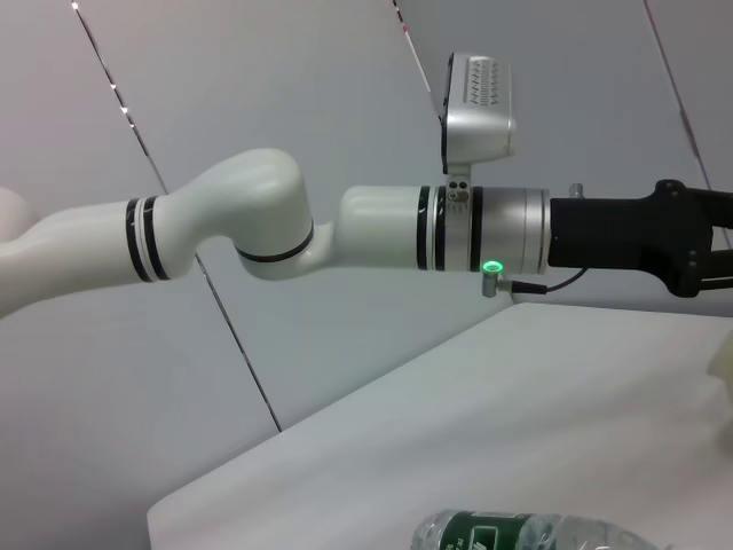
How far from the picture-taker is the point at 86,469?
862 mm

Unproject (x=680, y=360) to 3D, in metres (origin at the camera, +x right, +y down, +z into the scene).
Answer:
(0.288, 0.079, 0.657)

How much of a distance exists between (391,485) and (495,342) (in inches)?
12.94

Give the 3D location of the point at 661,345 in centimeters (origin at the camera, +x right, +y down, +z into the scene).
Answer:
(29.0, 6.9, 70.6)

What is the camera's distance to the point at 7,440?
2.726ft

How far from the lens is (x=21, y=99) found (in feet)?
2.674

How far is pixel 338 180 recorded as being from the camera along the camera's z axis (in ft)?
3.134

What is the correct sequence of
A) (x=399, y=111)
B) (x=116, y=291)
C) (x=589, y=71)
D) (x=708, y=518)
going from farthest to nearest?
(x=399, y=111), (x=116, y=291), (x=589, y=71), (x=708, y=518)

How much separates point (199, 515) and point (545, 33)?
2.155 ft

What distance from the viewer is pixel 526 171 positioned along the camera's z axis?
2.970 feet

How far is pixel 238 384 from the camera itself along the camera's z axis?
923 millimetres

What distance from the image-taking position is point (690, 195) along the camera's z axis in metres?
0.458

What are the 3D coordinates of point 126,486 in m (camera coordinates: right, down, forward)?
(-0.311, 0.263, 0.879)

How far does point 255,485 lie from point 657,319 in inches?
19.22

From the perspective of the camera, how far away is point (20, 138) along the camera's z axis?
817mm

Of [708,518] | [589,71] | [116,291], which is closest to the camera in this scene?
[708,518]

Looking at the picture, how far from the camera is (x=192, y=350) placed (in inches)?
35.49

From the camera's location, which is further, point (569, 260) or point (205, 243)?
point (205, 243)

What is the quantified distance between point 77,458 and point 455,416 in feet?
1.543

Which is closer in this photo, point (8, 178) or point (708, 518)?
point (708, 518)

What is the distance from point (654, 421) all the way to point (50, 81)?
2.446ft

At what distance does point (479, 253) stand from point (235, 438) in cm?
57.3

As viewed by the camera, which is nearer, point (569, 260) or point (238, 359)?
point (569, 260)
